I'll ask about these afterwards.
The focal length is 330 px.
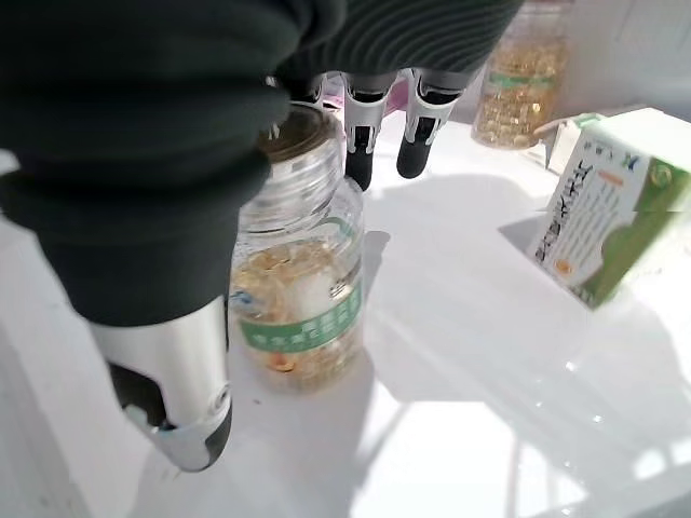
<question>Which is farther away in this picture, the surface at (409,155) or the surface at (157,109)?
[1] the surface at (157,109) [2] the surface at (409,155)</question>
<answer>[2]</answer>
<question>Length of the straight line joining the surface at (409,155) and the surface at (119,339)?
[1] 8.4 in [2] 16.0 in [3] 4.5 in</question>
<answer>[3]</answer>
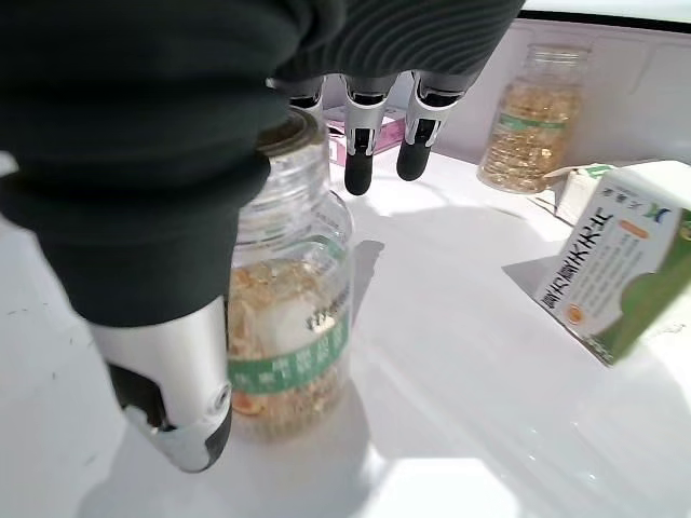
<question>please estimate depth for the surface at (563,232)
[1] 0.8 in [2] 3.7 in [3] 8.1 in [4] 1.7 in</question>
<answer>[3]</answer>
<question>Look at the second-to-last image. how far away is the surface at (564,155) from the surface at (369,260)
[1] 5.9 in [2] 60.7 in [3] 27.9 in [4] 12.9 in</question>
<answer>[1]</answer>
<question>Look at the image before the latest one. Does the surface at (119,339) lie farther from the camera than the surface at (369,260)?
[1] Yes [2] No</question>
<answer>[2]</answer>
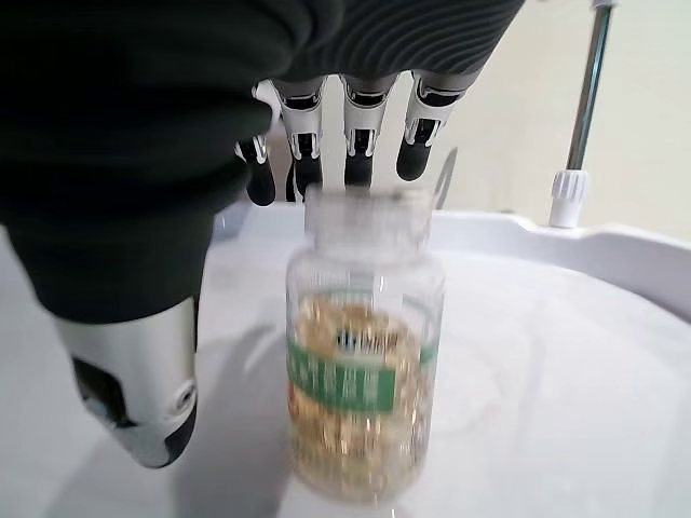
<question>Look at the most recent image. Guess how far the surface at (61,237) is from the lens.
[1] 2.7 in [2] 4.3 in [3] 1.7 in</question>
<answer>[3]</answer>
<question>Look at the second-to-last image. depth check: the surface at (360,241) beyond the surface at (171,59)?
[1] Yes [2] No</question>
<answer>[1]</answer>
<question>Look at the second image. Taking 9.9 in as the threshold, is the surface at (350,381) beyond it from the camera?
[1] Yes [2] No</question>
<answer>[2]</answer>
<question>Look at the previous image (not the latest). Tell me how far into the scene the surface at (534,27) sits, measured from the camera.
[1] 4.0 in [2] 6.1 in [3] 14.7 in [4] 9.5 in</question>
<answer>[4]</answer>
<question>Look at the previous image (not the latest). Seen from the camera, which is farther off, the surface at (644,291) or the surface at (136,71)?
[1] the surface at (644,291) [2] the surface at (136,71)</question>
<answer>[1]</answer>
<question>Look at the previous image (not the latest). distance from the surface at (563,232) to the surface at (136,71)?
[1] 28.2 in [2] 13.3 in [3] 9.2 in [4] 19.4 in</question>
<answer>[3]</answer>
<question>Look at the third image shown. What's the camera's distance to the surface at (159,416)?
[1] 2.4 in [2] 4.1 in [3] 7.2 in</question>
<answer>[1]</answer>
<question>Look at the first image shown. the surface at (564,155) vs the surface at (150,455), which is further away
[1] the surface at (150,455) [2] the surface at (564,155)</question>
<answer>[2]</answer>
